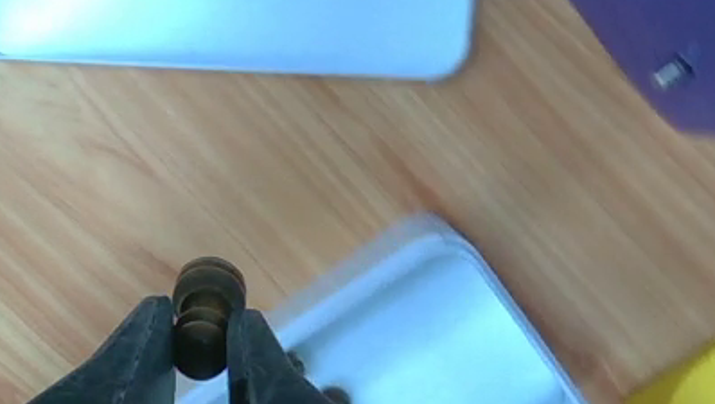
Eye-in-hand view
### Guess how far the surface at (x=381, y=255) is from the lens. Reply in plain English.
It's roughly 0.304 meters from the lens.

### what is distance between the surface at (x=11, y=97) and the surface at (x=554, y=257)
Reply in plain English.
~0.219 meters

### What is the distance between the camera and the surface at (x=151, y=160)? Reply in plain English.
About 0.295 meters from the camera.

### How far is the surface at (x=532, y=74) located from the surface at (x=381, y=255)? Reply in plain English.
They're about 0.087 meters apart.

